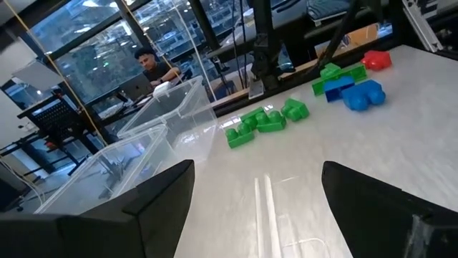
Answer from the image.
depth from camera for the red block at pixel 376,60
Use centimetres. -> 53.4 centimetres.
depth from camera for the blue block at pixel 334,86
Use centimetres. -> 50.9 centimetres.
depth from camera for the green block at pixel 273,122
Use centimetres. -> 52.6 centimetres.
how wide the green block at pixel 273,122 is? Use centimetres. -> 4.1 centimetres.
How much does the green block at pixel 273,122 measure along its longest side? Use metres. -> 0.064 metres.
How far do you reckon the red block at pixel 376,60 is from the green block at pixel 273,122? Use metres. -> 0.282 metres.
